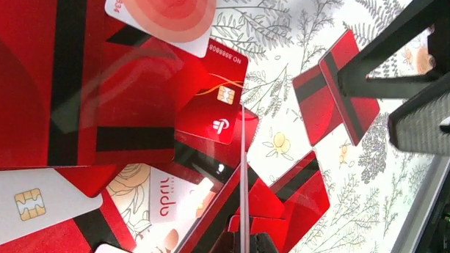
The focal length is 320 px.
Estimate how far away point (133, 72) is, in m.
0.147
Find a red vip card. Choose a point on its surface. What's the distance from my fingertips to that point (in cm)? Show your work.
Where the fingertips would meet: at (246, 249), depth ≈ 9.5 cm
Red vip card: at (207, 121), depth ≈ 17.5 cm
Ahead = object depth - fingertip depth = 17.5 - 9.5 = 8.0 cm
Right of the fingertips ≈ -2.0 cm
Down from the fingertips ≈ -4.2 cm
Distance = sqrt(ahead^2 + right^2 + down^2) = sqrt(8.0^2 + (-2.0)^2 + (-4.2)^2) = 9.3 cm
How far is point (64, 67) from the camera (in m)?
0.129
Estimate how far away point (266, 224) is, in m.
0.207
